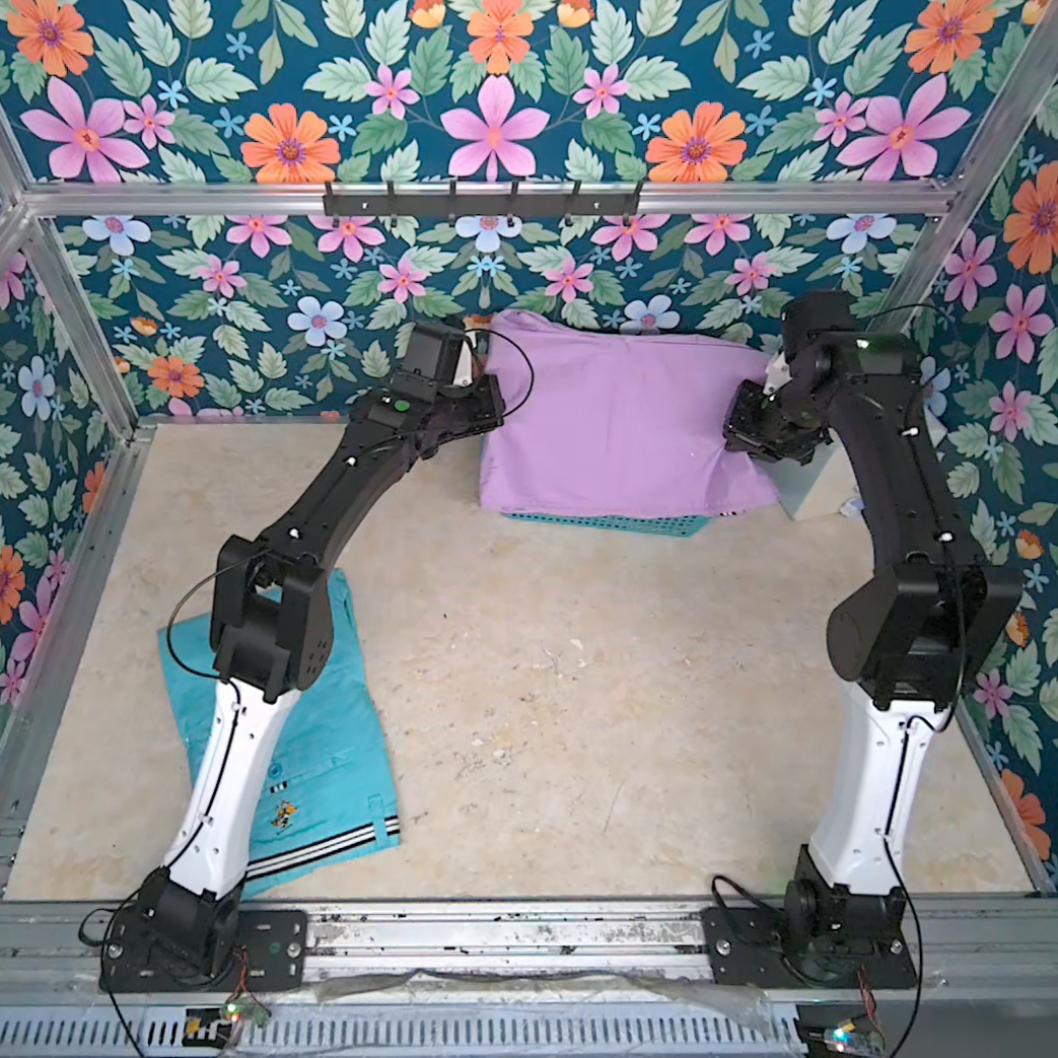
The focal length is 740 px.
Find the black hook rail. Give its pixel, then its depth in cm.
(392, 204), 94.3 cm
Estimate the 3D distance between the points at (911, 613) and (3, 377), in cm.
102.8
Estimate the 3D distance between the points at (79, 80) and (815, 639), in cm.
114.4
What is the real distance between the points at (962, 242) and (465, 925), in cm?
103.8
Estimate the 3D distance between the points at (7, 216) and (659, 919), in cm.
110.9
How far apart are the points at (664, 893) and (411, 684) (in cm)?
36.3
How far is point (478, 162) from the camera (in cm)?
93.7
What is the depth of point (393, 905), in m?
0.793
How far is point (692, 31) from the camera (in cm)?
81.7
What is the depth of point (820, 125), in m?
0.897
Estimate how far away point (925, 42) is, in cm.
82.6
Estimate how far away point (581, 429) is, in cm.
97.1
